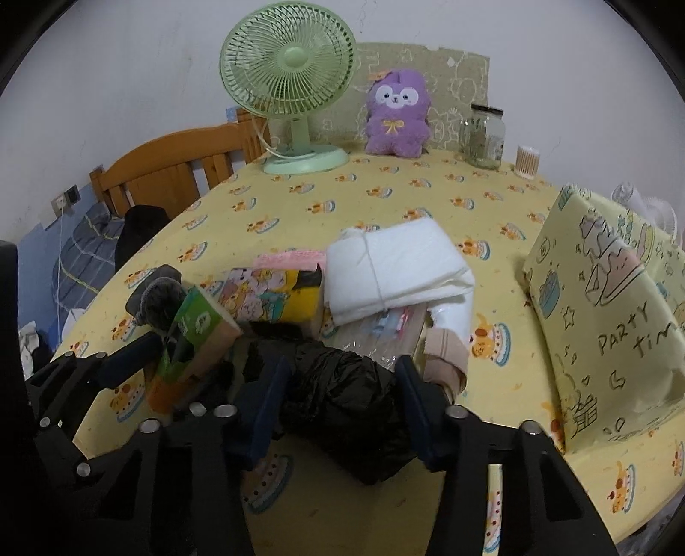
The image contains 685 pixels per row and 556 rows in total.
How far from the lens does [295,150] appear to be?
461 millimetres

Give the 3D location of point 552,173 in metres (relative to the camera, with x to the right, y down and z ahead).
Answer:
(0.575, -0.328, 0.487)

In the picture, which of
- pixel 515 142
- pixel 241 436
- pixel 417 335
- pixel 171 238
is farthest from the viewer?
pixel 515 142

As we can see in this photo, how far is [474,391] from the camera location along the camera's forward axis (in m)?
0.134

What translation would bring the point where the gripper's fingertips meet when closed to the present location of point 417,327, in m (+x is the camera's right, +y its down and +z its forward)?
(0.043, -0.018, 0.016)

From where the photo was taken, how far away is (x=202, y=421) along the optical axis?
0.212ft

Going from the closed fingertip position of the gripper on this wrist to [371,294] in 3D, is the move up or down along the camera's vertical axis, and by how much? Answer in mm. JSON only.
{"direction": "up", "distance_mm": 37}

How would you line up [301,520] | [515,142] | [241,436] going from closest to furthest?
[241,436], [301,520], [515,142]

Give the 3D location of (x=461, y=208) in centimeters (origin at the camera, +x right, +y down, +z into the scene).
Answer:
(15.7, -11.2, 30.4)

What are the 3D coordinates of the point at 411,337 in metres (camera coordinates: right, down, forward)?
(0.039, 0.024, 0.141)

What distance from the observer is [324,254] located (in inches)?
8.91

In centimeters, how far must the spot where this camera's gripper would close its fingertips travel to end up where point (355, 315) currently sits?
3.3

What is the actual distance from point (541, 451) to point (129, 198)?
4.265 ft

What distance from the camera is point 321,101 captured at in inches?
13.63

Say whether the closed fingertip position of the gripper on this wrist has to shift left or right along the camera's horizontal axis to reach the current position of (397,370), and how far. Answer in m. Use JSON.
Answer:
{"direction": "right", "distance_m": 0.023}

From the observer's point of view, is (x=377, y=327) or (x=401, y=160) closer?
(x=377, y=327)

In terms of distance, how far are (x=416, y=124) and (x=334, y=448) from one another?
0.558m

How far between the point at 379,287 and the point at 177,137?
84.5 centimetres

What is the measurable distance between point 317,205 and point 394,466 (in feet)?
0.989

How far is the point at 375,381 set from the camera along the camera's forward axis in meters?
0.104

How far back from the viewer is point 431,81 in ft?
1.428

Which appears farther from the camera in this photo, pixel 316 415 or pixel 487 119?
pixel 487 119

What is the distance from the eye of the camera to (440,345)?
0.416ft

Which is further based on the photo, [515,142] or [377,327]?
[515,142]

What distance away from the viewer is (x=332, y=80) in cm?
31.9

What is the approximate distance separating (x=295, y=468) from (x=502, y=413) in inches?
4.64

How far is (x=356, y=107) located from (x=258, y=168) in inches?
11.28
